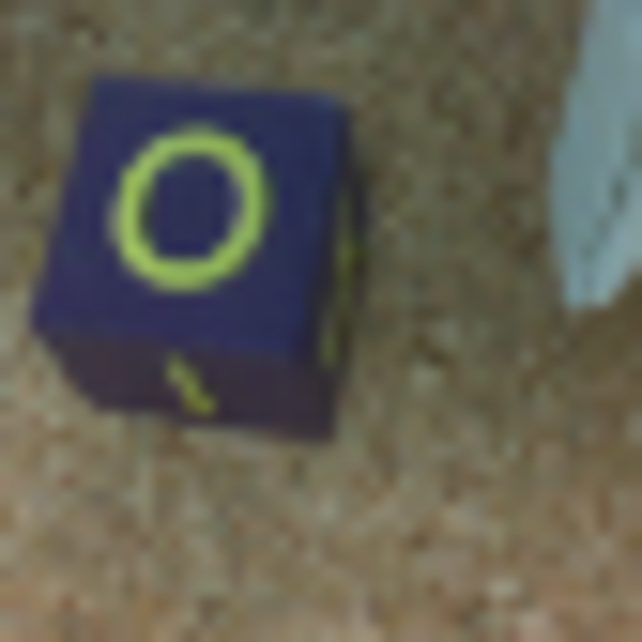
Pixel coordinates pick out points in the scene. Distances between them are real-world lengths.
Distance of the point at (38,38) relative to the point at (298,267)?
about 0.081 m
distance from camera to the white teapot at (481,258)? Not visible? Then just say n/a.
n/a
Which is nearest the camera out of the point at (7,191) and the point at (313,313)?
the point at (313,313)
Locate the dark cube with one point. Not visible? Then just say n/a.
(206,267)
